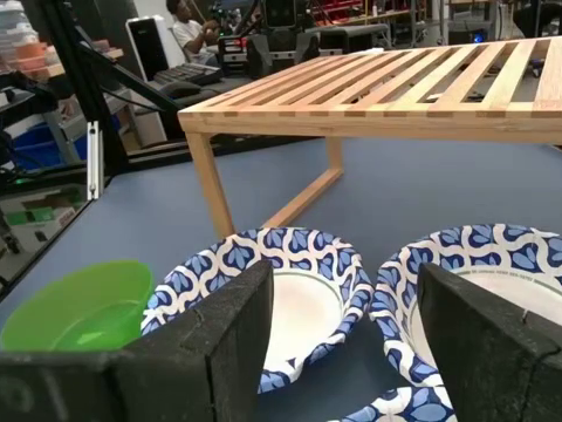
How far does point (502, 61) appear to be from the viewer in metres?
0.331

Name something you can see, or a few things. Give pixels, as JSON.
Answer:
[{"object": "white bowl", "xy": [518, 294]}]

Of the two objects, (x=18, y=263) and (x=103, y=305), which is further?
(x=18, y=263)

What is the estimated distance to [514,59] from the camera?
0.284 m

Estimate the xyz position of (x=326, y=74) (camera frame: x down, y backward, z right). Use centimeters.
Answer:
(-13.7, -37.9, 4.6)

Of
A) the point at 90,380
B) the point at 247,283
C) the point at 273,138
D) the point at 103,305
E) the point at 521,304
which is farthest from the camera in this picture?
the point at 273,138

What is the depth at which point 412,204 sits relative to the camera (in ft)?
1.546

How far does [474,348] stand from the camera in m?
0.073

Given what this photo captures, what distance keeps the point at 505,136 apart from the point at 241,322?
0.187m

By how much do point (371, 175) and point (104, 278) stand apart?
1.252ft

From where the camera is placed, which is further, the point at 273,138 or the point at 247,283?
the point at 273,138

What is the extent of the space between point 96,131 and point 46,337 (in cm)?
49.4

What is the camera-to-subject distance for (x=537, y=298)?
27.0cm

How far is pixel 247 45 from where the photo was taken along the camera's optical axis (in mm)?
531

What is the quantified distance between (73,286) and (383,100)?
33.8 centimetres

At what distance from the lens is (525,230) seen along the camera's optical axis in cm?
28.6

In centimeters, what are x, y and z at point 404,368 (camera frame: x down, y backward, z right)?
(9.2, -21.5, 7.2)

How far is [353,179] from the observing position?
1.874 ft
